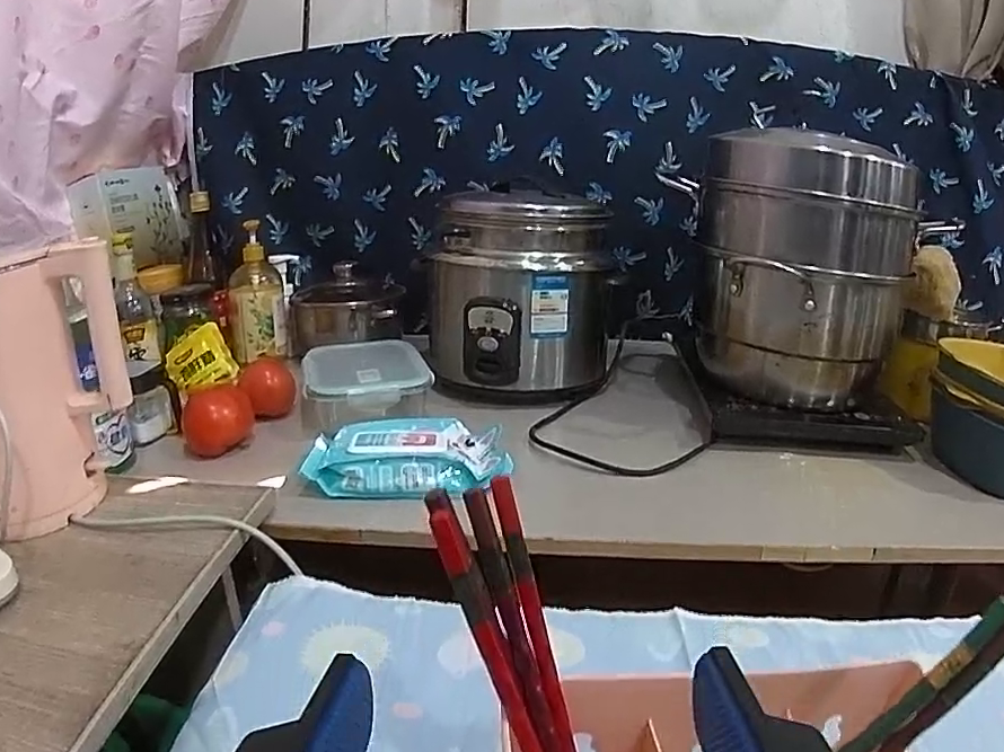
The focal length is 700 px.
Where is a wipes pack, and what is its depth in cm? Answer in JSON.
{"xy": [404, 458], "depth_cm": 65.1}
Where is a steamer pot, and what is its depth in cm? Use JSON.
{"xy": [810, 277], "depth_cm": 69.8}
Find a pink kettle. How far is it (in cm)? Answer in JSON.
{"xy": [26, 391], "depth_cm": 47.0}
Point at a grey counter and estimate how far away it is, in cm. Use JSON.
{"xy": [753, 504], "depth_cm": 66.6}
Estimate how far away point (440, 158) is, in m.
1.018
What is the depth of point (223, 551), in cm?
51.6
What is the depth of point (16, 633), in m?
0.392
